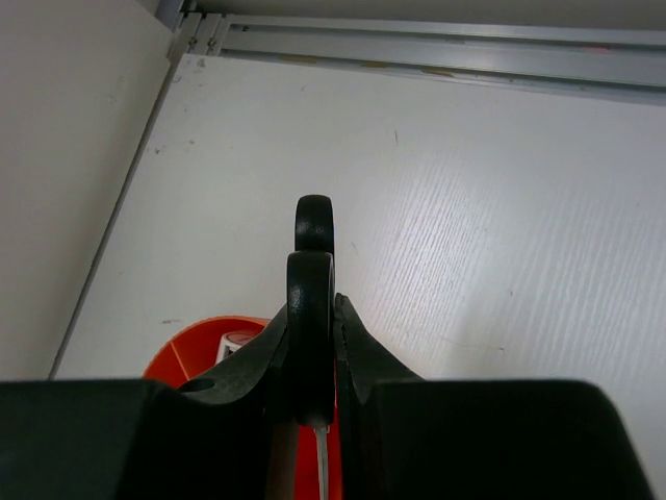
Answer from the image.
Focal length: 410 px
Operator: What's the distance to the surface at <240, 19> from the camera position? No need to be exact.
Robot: The camera is 434 mm from the surface at <240, 19>.
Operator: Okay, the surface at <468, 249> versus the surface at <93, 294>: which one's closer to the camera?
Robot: The surface at <468, 249> is nearer the lens.
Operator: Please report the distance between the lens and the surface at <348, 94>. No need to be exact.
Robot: Somewhere near 348 mm.
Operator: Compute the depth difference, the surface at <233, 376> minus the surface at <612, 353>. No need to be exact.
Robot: Something like -160 mm.
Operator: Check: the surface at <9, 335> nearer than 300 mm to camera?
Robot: no
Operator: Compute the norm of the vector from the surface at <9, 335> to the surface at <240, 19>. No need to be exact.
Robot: I'd say 398 mm.
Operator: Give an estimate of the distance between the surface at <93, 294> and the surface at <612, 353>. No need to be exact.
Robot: It comes to 451 mm.
